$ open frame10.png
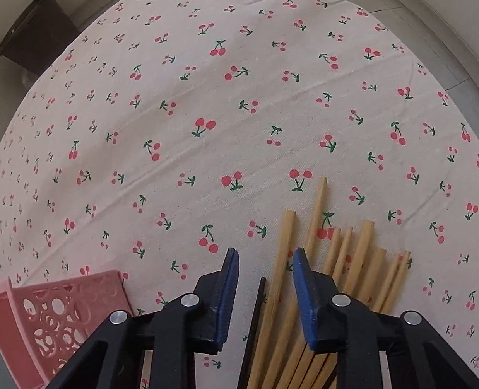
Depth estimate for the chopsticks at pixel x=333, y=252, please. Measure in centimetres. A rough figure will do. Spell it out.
Fourteen centimetres.
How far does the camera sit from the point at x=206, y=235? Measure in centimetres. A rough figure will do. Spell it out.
Fifteen centimetres.
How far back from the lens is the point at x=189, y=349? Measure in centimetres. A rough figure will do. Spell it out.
Six centimetres.
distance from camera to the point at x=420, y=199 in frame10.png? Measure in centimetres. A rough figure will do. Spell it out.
Thirteen centimetres.
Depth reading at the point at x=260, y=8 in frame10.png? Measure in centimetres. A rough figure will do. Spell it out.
Seventeen centimetres.
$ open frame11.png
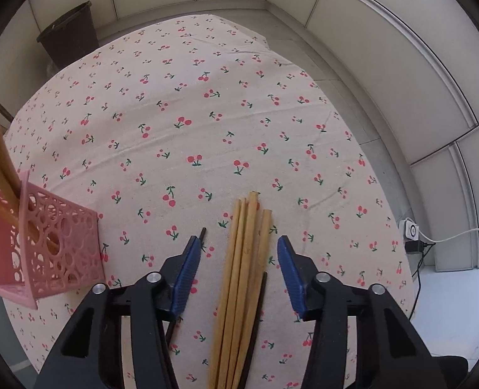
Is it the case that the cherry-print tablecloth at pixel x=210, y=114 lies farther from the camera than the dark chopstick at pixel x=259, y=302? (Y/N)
Y.
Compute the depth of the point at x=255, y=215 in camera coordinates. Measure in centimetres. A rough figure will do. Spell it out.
Seventeen centimetres.
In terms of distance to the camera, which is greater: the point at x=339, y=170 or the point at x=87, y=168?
The point at x=339, y=170.
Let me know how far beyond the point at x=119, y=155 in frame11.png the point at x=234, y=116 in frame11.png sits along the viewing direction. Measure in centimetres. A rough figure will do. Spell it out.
Three centimetres.
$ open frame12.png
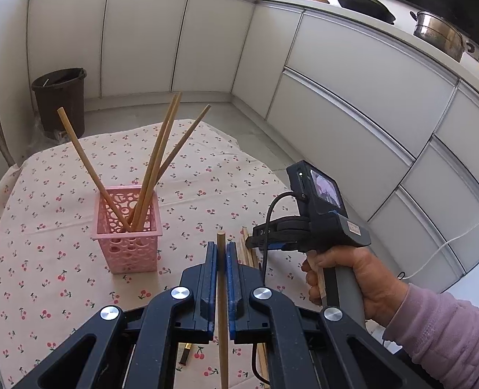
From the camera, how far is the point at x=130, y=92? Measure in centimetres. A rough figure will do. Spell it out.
One hundred three centimetres.
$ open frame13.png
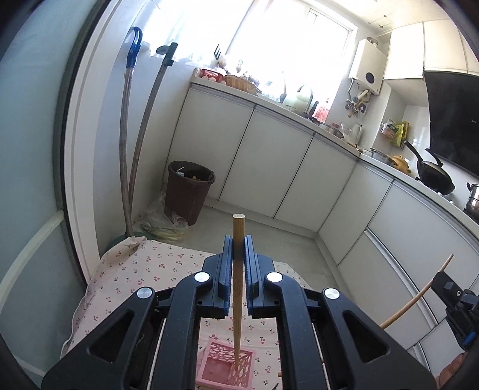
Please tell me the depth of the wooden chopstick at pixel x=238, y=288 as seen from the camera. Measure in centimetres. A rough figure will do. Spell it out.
Eleven centimetres.
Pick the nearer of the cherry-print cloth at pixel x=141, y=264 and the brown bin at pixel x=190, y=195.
The cherry-print cloth.
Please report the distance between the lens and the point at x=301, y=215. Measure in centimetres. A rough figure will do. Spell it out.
One hundred twenty-nine centimetres.
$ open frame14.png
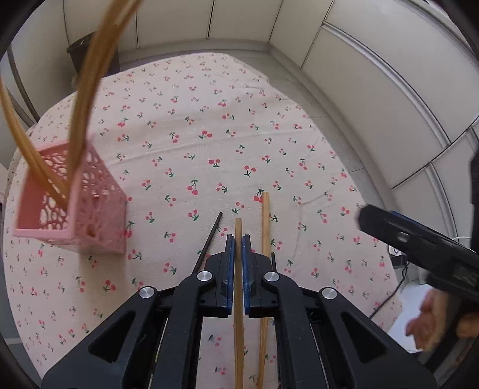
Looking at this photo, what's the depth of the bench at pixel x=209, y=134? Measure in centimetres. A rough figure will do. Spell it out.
Twenty-three centimetres.
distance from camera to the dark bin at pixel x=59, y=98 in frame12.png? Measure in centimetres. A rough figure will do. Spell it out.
Sixty-one centimetres.
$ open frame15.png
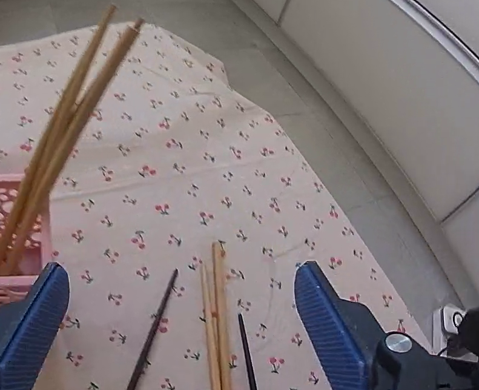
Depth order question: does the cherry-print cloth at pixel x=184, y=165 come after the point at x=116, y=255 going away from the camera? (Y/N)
Y.
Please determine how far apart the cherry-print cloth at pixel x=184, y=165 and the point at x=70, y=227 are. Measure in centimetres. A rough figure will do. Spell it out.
Fourteen centimetres.
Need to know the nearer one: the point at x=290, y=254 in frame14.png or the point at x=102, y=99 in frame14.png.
The point at x=290, y=254 in frame14.png.
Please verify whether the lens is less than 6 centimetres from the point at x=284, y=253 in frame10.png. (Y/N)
N.
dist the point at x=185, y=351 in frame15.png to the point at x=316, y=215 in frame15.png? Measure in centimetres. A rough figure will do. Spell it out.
Twenty-one centimetres.
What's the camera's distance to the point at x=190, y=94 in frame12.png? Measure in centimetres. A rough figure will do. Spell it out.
One hundred twenty-five centimetres.
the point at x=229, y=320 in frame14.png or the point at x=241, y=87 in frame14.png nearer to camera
The point at x=229, y=320 in frame14.png.
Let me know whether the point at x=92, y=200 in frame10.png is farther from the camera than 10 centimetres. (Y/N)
Y.
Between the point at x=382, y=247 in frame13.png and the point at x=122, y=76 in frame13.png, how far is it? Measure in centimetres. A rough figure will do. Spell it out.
One hundred twenty-five centimetres.
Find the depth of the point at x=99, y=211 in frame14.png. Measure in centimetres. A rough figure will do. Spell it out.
Eleven centimetres.
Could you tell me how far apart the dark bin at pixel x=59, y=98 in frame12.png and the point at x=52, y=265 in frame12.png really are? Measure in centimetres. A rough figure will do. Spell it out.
Seventy-four centimetres.
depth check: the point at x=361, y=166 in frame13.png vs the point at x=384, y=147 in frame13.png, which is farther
The point at x=384, y=147 in frame13.png.
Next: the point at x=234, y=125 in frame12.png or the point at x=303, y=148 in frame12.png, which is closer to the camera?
The point at x=303, y=148 in frame12.png.
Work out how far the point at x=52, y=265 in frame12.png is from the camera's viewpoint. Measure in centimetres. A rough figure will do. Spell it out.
Twenty-three centimetres.
